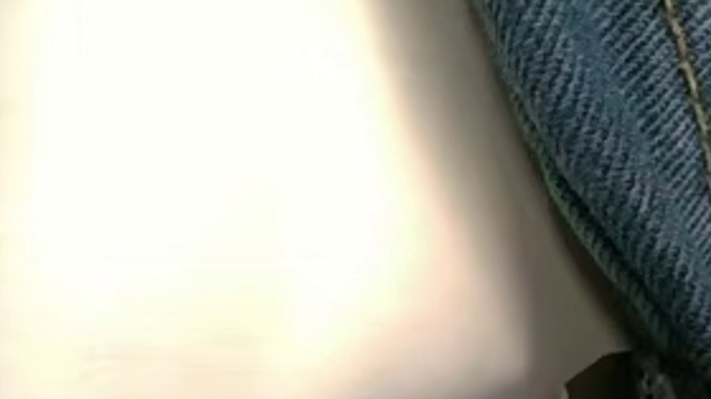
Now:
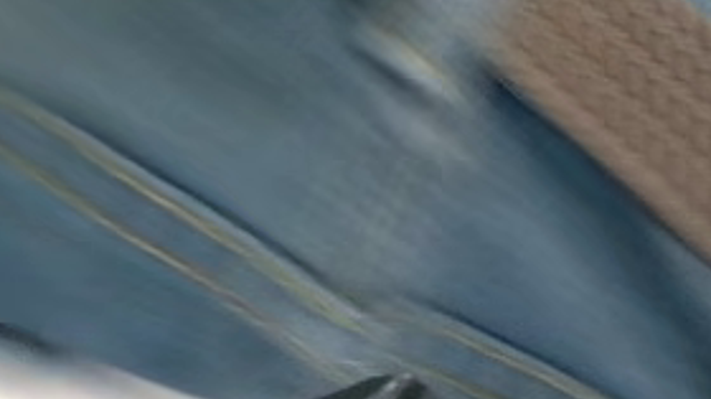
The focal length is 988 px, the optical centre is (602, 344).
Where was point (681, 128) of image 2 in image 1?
out of view
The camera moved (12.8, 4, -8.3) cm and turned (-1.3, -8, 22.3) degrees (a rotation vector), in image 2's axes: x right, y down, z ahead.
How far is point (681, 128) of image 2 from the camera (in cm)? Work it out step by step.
Same point in image 1: out of view, so can't triangulate
Depth: about 14.3 cm
